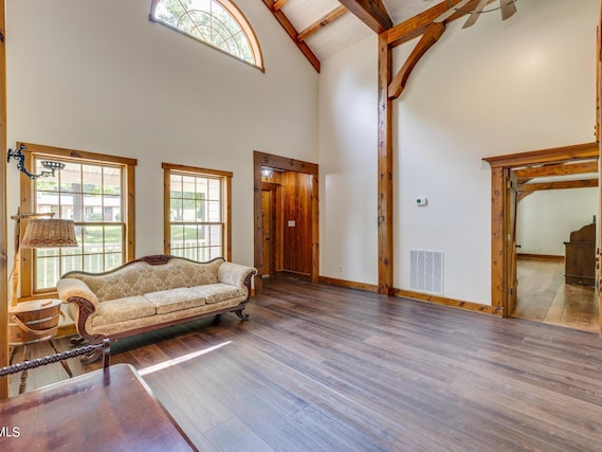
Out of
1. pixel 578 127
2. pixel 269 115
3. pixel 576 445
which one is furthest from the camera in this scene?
pixel 269 115

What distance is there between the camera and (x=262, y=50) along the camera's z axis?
539 centimetres

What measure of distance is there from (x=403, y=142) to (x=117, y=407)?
5163 mm

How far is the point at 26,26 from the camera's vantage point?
3.16 metres

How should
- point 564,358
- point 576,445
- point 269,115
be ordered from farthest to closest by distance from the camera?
point 269,115 > point 564,358 > point 576,445

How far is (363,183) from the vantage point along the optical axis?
5.68 metres

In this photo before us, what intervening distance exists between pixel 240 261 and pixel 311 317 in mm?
1682

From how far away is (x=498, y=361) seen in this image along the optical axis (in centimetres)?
280

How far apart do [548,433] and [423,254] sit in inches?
127

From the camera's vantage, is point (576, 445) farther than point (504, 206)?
No

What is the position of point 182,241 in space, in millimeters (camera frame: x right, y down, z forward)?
(-1770, 238, 4502)

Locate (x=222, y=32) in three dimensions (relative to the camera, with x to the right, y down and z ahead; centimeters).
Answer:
(-129, -319, 495)

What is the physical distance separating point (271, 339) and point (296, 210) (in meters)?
4.16

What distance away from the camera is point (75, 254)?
358 cm

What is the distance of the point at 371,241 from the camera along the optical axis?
18.3 ft

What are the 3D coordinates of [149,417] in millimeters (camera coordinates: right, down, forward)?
(-522, 662, 1040)

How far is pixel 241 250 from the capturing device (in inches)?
203

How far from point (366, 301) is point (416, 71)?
3.89m

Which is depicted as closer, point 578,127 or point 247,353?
point 247,353

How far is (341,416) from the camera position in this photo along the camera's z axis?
6.67 feet

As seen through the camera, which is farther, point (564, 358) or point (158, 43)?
point (158, 43)

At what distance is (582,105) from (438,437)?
4.09m

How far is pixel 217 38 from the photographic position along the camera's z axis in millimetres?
4869
